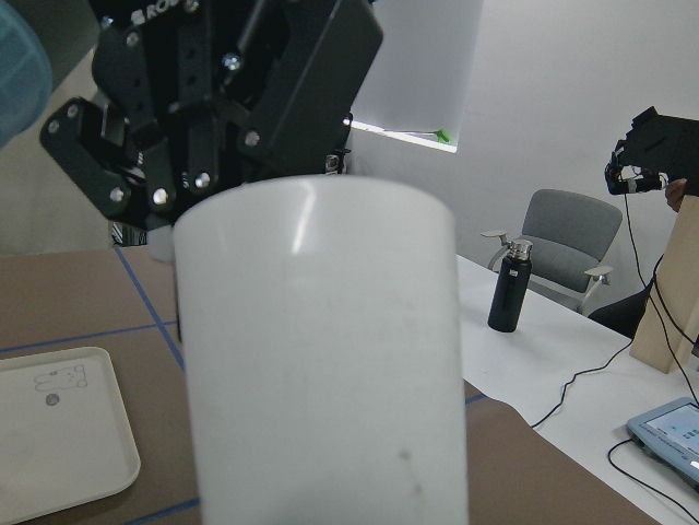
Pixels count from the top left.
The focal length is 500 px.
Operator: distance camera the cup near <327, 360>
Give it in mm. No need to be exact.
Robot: 117 mm
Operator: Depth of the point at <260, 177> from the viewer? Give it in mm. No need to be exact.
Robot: 168 mm
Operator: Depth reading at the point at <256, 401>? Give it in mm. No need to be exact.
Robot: 118 mm
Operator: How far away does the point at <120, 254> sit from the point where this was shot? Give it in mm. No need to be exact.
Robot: 1165 mm
